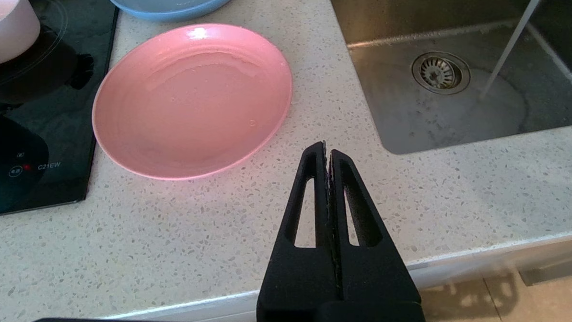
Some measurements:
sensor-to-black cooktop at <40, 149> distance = 331 mm
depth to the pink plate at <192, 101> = 347 mm
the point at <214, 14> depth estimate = 425 mm
